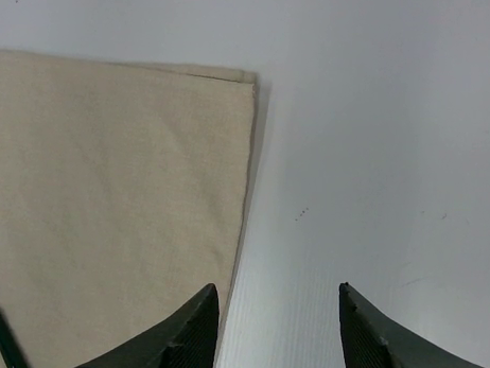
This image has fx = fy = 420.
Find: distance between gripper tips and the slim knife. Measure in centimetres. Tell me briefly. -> Looks like 34 centimeters.
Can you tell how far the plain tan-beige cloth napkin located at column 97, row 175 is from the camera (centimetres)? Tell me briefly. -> 37 centimeters from the camera.
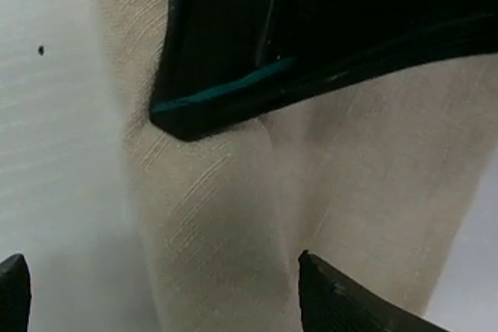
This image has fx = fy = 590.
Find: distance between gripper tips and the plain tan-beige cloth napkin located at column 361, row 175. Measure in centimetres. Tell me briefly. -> Looks like 9 centimeters.
